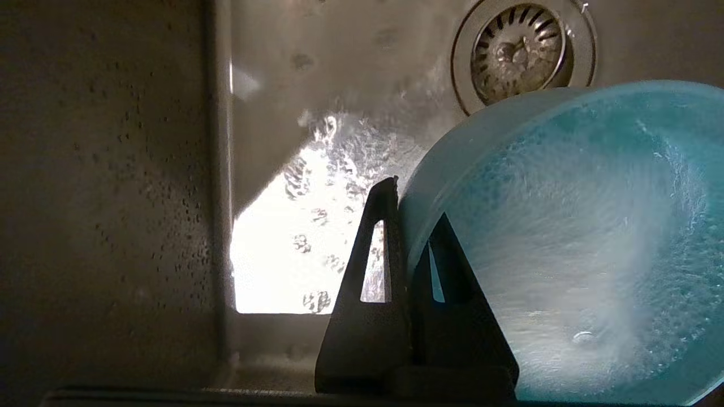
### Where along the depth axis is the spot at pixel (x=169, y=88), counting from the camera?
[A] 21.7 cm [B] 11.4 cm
A

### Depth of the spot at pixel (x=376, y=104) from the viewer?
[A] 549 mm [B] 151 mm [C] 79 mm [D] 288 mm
D

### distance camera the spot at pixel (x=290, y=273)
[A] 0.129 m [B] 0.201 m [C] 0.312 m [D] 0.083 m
C

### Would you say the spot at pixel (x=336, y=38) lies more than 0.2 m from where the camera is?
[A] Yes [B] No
A

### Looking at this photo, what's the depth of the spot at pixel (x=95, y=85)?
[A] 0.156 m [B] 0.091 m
A

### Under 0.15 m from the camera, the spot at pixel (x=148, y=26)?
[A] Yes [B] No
B

